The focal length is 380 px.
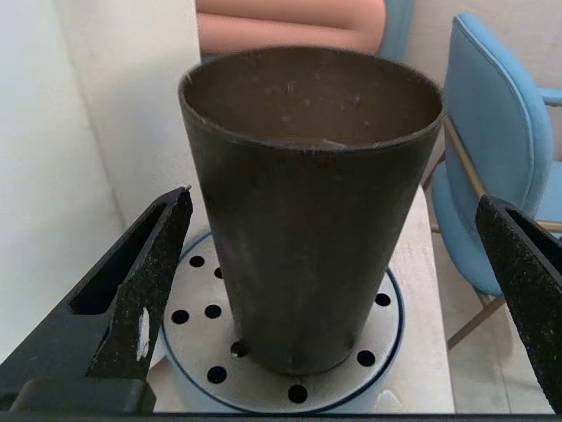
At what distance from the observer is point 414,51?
3.388 feet

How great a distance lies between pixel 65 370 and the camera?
70 mm

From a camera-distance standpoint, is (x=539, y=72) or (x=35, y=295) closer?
(x=35, y=295)

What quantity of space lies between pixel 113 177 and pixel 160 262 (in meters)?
0.050

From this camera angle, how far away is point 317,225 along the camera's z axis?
0.110 metres

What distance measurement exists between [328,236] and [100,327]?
64 mm

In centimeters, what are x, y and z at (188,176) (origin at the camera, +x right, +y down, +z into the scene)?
(-4.5, -1.7, 18.8)

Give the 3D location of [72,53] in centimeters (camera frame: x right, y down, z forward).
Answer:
(-6.1, -4.6, 11.4)

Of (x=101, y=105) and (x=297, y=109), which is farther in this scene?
(x=297, y=109)

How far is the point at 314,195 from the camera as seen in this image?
0.103m

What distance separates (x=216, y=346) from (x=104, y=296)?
102mm

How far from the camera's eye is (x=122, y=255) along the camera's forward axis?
10.3 cm

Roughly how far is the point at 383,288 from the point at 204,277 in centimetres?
10.1

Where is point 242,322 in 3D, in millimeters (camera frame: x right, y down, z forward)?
(-17, 48, 166)

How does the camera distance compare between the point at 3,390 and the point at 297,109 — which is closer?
the point at 3,390

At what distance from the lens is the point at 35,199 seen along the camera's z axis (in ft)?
0.410

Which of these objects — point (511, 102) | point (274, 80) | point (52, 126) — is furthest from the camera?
point (511, 102)

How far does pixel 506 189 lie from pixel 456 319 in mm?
654

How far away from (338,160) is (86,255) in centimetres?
10.7

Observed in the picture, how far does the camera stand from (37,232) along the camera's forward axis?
5.16 inches

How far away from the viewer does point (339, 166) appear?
96 millimetres

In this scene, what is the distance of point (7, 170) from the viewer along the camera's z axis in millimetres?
116

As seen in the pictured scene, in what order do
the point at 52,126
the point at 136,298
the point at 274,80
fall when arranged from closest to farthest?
the point at 136,298 → the point at 52,126 → the point at 274,80
